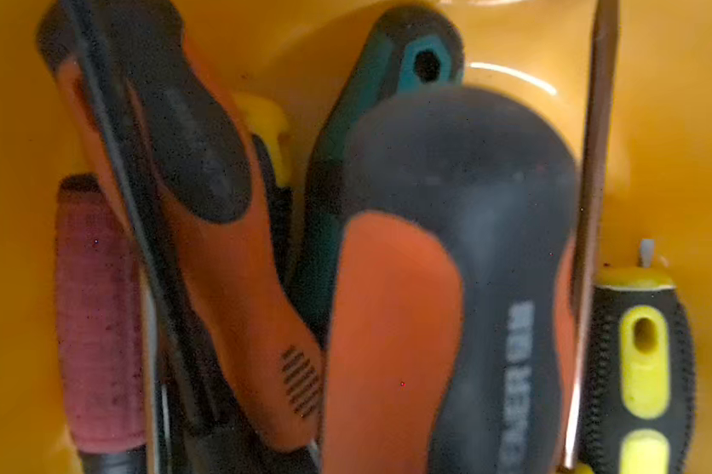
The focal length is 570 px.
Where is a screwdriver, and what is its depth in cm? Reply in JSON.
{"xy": [449, 348], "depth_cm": 5.9}
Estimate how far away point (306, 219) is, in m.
0.12
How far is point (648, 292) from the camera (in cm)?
12.7
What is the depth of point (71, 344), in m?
0.12
